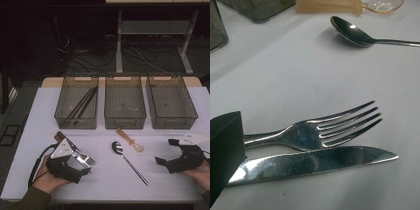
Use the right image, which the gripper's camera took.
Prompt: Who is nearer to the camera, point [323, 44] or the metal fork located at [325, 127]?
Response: Between point [323, 44] and the metal fork located at [325, 127], the lens is nearest to the metal fork located at [325, 127].

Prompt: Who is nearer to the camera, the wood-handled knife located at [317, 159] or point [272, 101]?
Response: Between the wood-handled knife located at [317, 159] and point [272, 101], the lens is nearest to the wood-handled knife located at [317, 159].

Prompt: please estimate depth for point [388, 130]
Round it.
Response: Point [388, 130] lies at roughly 0.14 meters from the camera.

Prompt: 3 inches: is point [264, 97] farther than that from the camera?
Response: Yes

